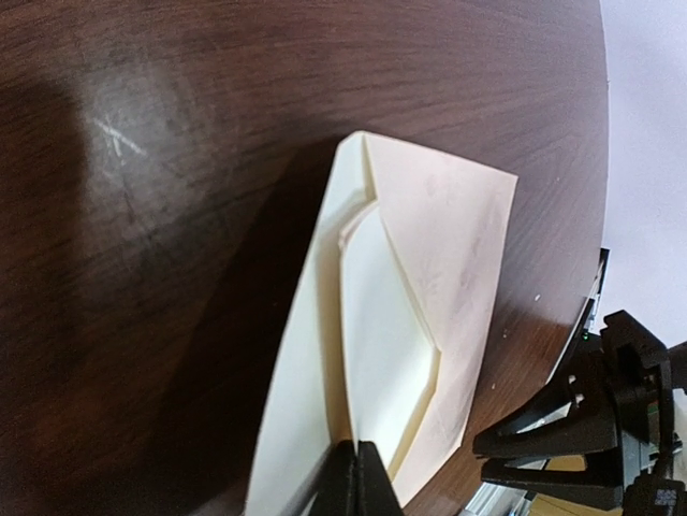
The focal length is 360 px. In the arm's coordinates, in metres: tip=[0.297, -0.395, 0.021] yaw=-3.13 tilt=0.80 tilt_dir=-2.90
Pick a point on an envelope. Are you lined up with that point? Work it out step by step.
Envelope: at (384, 335)
Spot straight below the gripper: (319, 430)
Error right in the picture: about 0.018 m
Error up in the picture: about 0.031 m
Picture right, in the arm's axes = (cos(yaw), sin(yaw)) = (cos(-3.13), sin(-3.13)) = (-1.000, -0.012)
Picture up, in the arm's axes = (-sin(yaw), cos(yaw)) = (0.012, -1.000)
Move = error right * picture right + error up * picture up = 0.018 * (-1.000, -0.012) + 0.031 * (0.012, -1.000) = (-0.018, -0.031) m
Target = tip + move = (0.297, -0.395) + (-0.018, -0.031) = (0.279, -0.426) m
Length of the move = sqrt((-0.018)^2 + (-0.031)^2) = 0.036 m
Lined up (within 0.02 m)? 0.036 >= 0.02, so no
